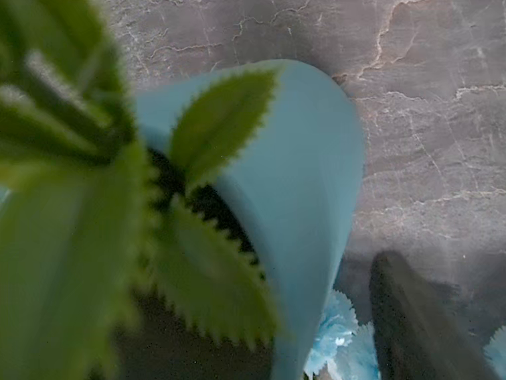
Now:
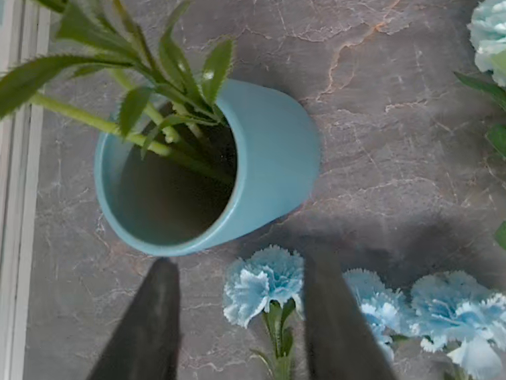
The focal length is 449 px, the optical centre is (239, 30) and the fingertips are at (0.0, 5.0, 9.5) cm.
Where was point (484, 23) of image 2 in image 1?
out of view
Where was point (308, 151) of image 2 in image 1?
[352, 153]
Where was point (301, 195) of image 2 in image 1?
[339, 218]
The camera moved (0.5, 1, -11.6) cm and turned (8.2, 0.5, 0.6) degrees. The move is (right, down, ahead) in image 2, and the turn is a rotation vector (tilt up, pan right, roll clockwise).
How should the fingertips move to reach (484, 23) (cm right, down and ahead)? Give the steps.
Same point in image 1: out of view, so can't triangulate
Estimated depth: about 29.9 cm
Right of the camera = (x - centre x) * depth / focal length = (484 - 239) * 29.9 / 449 = 16.3 cm
Down from the camera = (y - centre y) * depth / focal length = (23 - 30) * 29.9 / 449 = -0.5 cm
Offset = (right, down, depth) - fingertips = (16.3, -0.5, 29.9) - (0.0, 5.0, 9.5) = (16.3, -5.5, 20.4) cm
If I closed now, would that point be between the fingertips? no
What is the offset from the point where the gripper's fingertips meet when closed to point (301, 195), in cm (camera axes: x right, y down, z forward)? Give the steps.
Same point in image 1: (339, 218)
Lens distortion: small
With the camera's turn undone = (339, 218) rotated by (-8.2, -0.5, -0.6) degrees = (345, 297)
Disparity in y = 297 - 195 = 102 px
Pixels from centre = 297 - 30 = 267 px
Depth = (focal length * move down - pixels from centre * move ahead) / disparity = (449 * 1 - 267 * (-11.6)) / 102 = (449 - (-3097.2)) / 102 = 3546.2 / 102 = 34.8 cm
Right of the camera: about 4.8 cm
Down from the camera: about 12.0 cm
Offset = (right, down, depth) - fingertips = (4.8, 12.0, 34.8) - (0.0, 5.0, 9.5) = (4.8, 7.0, 25.3) cm
If I closed now, would that point be between the fingertips? no
